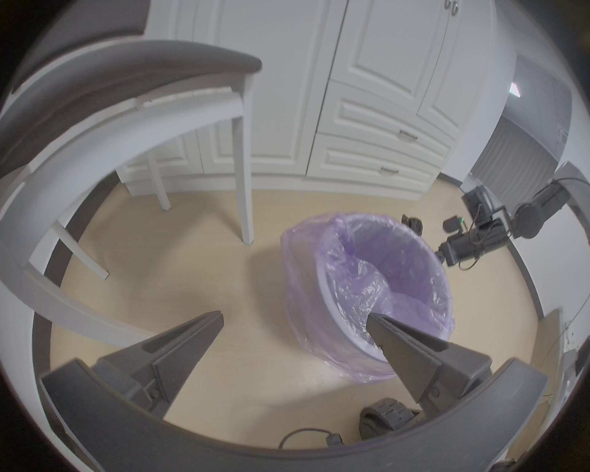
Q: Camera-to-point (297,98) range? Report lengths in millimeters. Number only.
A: 394
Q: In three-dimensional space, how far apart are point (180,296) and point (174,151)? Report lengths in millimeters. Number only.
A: 480
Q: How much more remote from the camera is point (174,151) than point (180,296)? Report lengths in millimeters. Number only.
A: 101
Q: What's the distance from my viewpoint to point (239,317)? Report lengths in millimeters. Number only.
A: 337
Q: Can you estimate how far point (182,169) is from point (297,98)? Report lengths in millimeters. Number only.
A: 474
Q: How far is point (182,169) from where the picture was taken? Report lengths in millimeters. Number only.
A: 495
